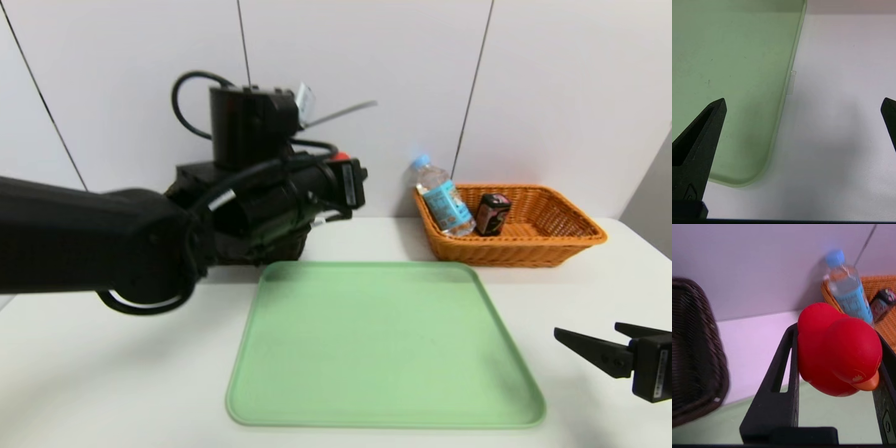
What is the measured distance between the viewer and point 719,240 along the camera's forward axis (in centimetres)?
27.8

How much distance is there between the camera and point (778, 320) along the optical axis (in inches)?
16.98

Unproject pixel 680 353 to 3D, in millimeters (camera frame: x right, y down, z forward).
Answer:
(-160, 28, 340)

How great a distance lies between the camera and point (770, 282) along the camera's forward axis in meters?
0.364

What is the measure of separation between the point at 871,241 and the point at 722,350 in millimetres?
324

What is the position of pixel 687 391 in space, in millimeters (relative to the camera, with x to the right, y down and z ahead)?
(-135, 80, 307)

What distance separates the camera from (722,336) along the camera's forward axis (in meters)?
0.383

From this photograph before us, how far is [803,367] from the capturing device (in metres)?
0.094

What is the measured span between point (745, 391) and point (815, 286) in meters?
0.246

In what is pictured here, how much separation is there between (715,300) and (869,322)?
289 mm

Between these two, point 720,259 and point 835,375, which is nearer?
point 835,375

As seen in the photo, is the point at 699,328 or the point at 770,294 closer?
the point at 699,328

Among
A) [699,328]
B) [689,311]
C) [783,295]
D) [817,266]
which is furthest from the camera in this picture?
[783,295]

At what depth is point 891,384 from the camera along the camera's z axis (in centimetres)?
7.1

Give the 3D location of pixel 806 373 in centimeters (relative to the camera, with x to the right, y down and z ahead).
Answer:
(1.1, 1.8, 9.3)

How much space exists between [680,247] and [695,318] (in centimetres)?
9.1

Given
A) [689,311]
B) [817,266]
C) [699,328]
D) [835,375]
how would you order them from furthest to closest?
[817,266] → [689,311] → [699,328] → [835,375]

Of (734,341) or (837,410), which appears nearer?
(837,410)

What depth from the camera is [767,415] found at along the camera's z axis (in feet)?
0.218

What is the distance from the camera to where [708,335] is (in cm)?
26.2

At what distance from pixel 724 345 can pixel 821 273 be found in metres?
0.228

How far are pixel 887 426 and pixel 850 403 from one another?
11.55 inches

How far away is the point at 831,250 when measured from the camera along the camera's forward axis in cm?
34.9
